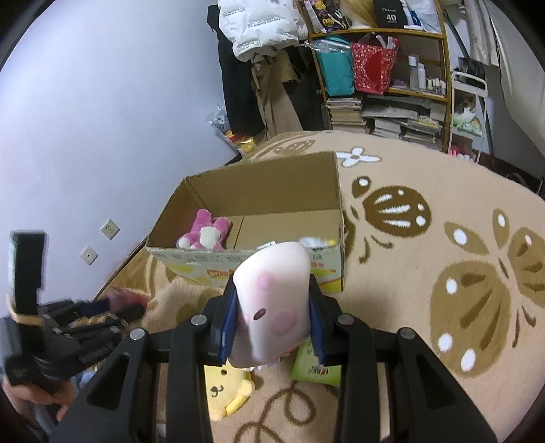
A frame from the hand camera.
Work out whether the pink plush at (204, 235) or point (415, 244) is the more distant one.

The farther one is the pink plush at (204, 235).

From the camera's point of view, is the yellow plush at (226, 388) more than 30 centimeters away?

No

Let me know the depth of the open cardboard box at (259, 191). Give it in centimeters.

Estimated at 32.3 centimeters.

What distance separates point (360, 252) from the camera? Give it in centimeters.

Point (360, 252) sits about 27.2 centimeters away.

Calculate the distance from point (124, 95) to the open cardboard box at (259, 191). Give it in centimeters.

I'd say 102.4 centimeters.

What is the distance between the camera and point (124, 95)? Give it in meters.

Point (124, 95) sits about 0.710 meters away.

